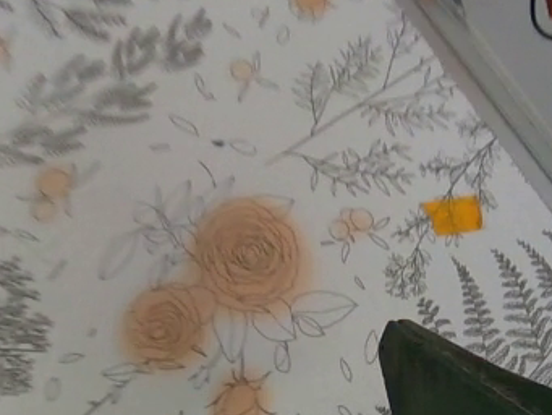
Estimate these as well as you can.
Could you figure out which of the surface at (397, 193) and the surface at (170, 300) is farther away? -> Probably the surface at (397, 193).
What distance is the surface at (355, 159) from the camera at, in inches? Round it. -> Depth: 11 inches.
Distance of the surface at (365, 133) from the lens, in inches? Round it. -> 11 inches or so.
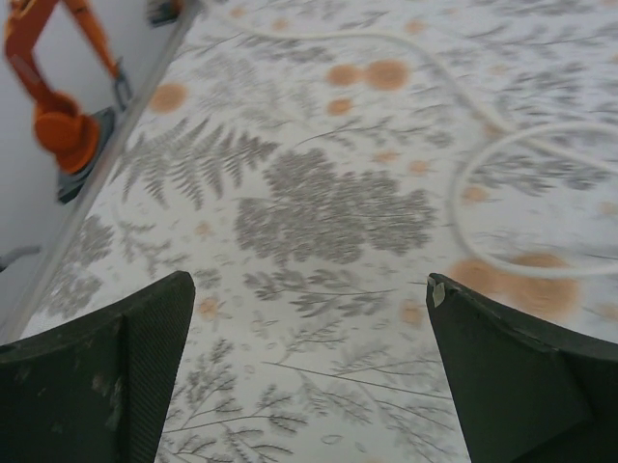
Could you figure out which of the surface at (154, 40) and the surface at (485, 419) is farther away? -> Probably the surface at (154, 40).
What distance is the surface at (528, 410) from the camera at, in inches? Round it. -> Depth: 3 inches.
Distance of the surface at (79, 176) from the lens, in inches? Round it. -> 16 inches or so.
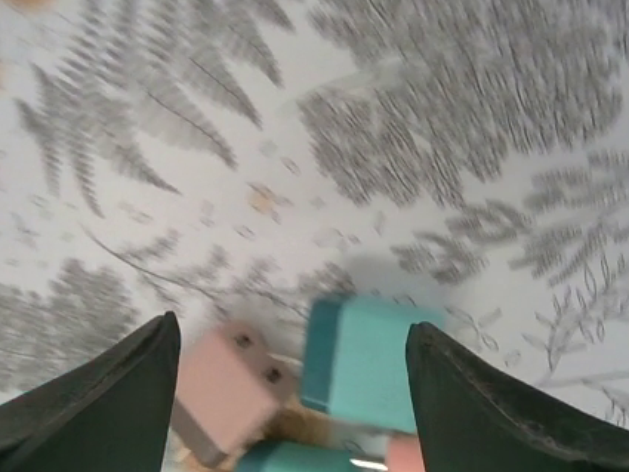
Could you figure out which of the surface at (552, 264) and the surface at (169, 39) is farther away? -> Probably the surface at (169, 39).
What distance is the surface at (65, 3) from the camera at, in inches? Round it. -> Depth: 10 inches.
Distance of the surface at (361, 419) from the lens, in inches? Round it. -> 8 inches or so.
